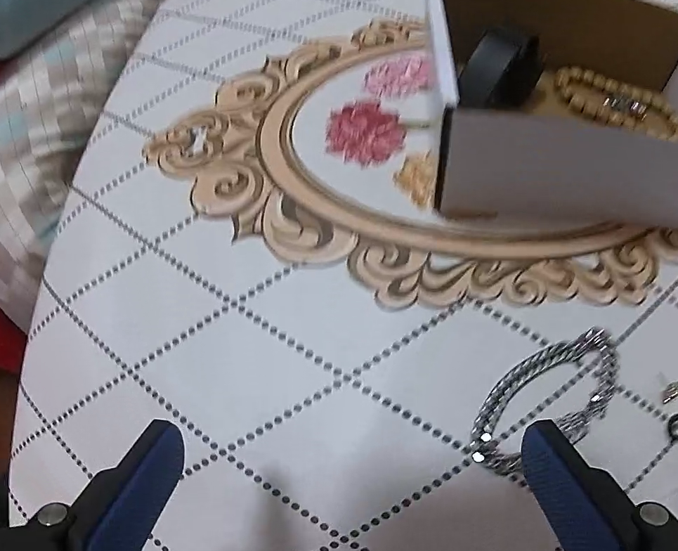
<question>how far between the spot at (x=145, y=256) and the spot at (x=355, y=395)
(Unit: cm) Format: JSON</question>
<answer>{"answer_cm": 13}</answer>
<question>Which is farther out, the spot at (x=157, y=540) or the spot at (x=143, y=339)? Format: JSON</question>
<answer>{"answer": "spot at (x=143, y=339)"}</answer>
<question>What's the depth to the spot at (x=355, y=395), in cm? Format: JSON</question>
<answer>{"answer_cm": 17}</answer>
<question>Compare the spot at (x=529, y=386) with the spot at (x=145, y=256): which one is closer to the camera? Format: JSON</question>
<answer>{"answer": "spot at (x=529, y=386)"}</answer>
